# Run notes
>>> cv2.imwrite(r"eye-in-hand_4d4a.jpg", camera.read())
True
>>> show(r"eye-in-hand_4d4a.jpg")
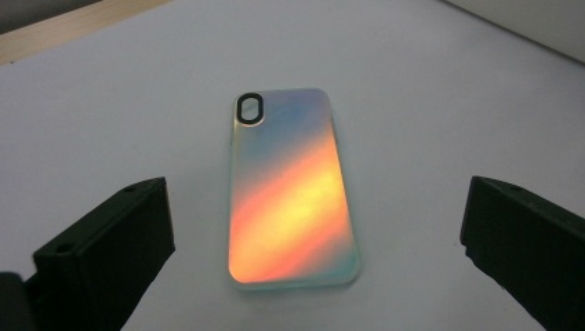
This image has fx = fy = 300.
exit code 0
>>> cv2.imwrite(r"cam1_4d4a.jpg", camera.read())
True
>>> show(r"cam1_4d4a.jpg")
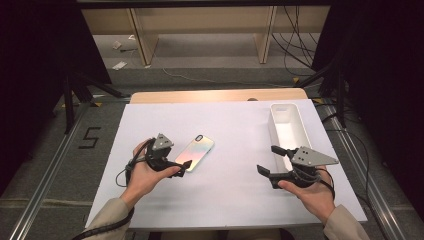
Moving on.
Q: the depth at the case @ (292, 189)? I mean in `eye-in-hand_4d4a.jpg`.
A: Somewhere near 194 mm.
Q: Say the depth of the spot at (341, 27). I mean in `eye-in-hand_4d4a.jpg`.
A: Close to 306 mm.
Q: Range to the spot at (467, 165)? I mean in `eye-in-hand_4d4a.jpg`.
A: About 213 mm from the camera.
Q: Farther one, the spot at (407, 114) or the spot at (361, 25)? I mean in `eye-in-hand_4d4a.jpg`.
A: The spot at (361, 25) is deeper.
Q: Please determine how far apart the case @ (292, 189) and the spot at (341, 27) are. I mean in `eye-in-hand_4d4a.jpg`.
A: Straight line: 200 mm.
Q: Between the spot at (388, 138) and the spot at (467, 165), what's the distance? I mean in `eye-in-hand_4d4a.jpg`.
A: About 58 mm, straight-line.
